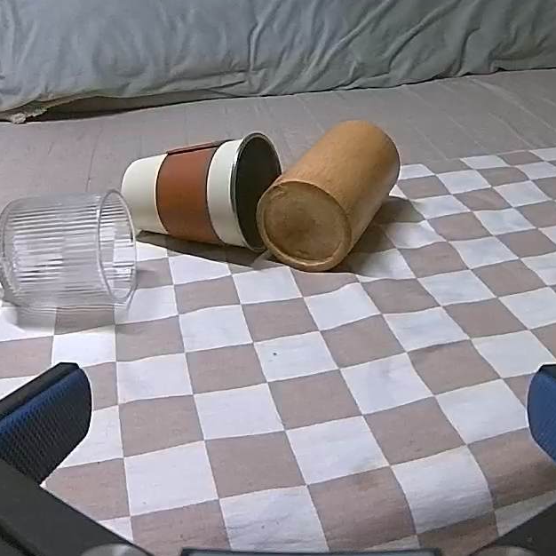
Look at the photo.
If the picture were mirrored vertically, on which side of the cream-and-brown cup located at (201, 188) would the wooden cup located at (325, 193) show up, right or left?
Right.

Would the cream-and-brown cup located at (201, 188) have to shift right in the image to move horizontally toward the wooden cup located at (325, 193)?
Yes.

